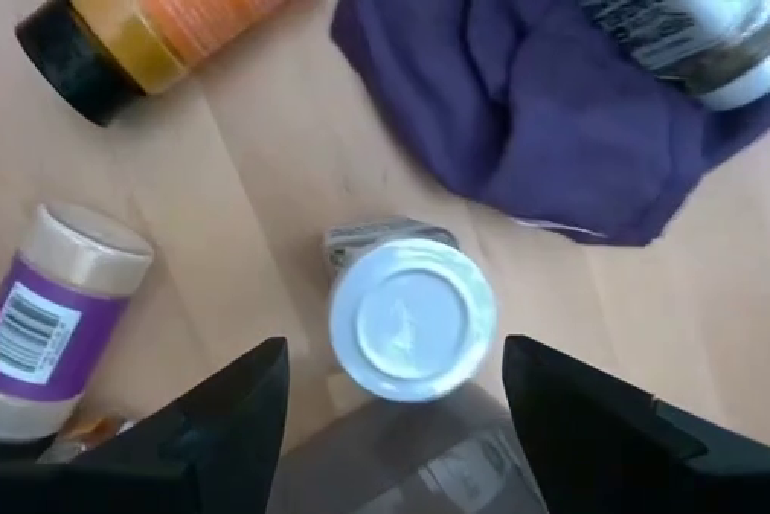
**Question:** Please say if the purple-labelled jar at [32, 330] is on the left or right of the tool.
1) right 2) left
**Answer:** 2

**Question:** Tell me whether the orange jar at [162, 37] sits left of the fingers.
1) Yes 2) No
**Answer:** 1

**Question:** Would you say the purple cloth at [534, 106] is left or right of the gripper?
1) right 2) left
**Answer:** 1

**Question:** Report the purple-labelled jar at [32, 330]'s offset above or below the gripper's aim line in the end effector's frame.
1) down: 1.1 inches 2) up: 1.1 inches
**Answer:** 1

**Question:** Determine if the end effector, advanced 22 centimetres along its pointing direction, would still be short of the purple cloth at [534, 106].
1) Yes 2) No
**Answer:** 2

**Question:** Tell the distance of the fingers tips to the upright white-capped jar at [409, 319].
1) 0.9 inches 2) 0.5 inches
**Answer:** 1

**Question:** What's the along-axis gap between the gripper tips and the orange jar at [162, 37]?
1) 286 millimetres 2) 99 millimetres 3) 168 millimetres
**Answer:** 2

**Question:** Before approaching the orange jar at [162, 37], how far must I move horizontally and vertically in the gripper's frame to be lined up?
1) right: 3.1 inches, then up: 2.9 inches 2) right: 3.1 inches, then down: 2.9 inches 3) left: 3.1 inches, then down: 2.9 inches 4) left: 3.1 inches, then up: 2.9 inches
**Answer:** 4

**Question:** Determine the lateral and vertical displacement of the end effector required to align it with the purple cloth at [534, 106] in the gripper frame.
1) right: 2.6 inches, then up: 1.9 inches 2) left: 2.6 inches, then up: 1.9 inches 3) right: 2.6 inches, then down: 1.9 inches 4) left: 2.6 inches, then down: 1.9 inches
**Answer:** 1

